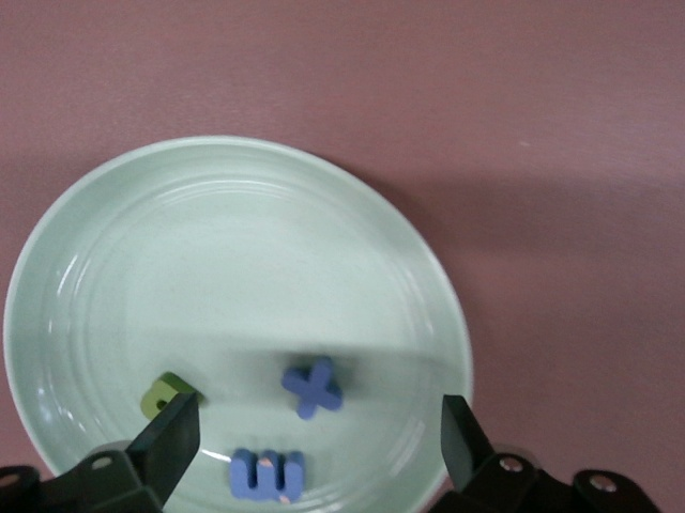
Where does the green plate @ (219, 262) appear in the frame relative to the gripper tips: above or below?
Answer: The green plate @ (219, 262) appears above the gripper tips in the frame.
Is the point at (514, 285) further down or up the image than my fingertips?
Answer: In the image, the point at (514, 285) appears further up.
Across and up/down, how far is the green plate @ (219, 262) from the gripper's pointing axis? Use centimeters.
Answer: The gripper should go 4.6 cm to the left and 5.9 cm up.
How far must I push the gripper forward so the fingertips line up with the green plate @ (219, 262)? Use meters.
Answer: Around 0.028 m forward.
